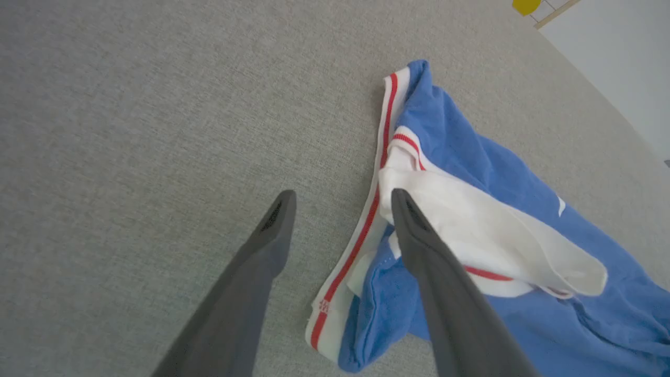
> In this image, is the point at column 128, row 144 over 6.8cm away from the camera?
Yes.
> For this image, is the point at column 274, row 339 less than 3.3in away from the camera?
No.
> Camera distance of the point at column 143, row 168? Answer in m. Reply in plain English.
Looking through the camera, the point at column 143, row 168 is about 0.130m away.
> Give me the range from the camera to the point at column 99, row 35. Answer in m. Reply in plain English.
The point at column 99, row 35 is at a depth of 0.135m.
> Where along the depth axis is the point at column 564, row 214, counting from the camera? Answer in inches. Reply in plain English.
The estimated depth of the point at column 564, row 214 from the camera is 8.4in.
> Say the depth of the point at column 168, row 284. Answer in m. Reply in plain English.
From the lens, the point at column 168, row 284 is about 0.127m away.
